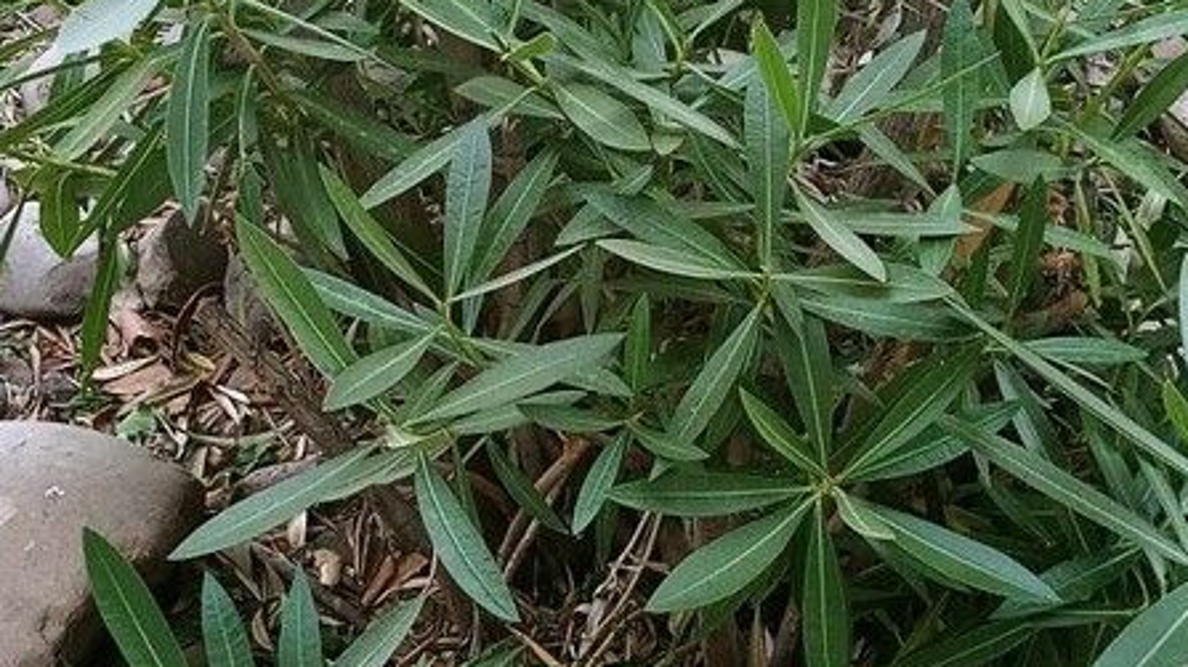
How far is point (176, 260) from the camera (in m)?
1.883
